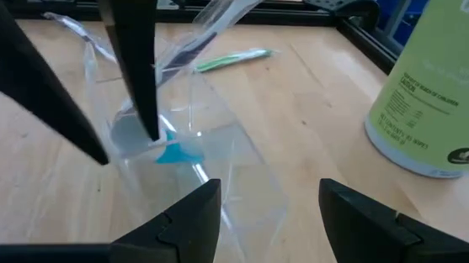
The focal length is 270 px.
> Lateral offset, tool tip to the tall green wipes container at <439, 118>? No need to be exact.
right by 14 cm
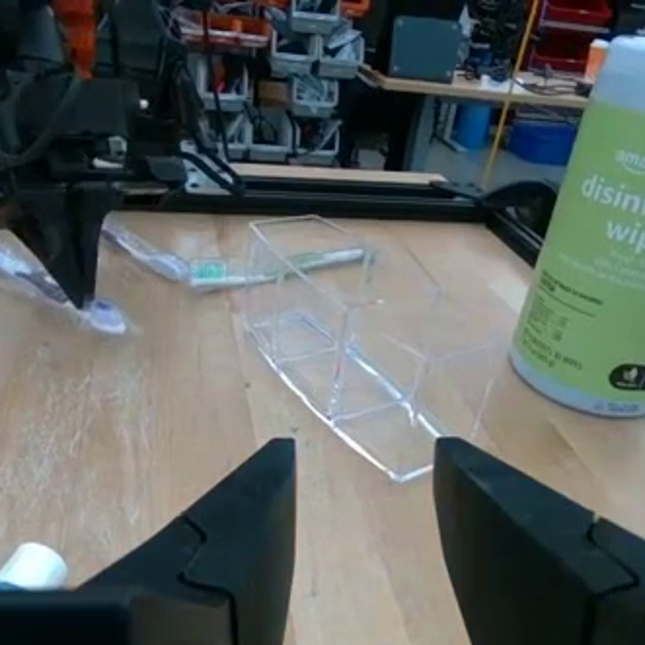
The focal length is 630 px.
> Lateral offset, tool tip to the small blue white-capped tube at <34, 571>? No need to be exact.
left by 12 cm
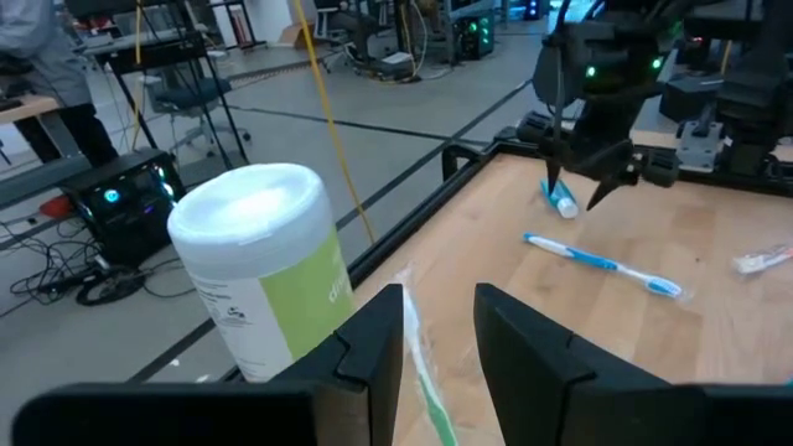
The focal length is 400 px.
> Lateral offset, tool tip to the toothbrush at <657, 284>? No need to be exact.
right by 26 cm
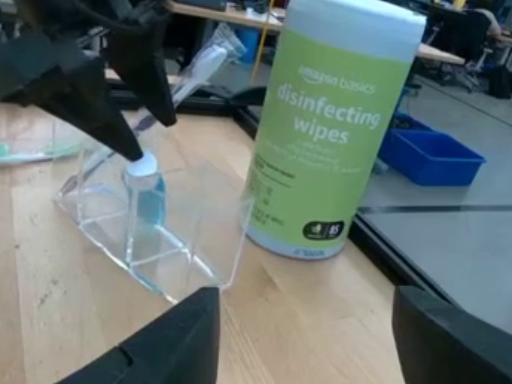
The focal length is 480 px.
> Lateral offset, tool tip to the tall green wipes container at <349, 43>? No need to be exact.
right by 5 cm
